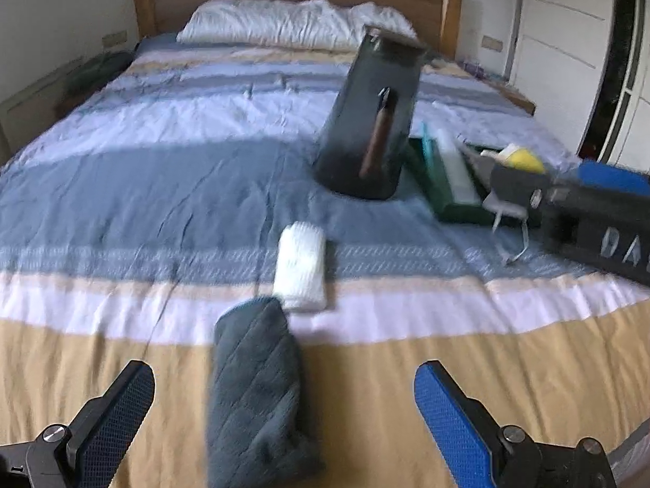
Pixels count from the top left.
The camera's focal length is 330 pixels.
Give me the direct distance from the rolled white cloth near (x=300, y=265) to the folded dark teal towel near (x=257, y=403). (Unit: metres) Just about 0.144 metres.
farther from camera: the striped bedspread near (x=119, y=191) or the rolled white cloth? The striped bedspread is farther.
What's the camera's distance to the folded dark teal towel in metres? That's 0.207 metres.
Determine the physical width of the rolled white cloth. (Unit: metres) That'd be about 0.048 metres.
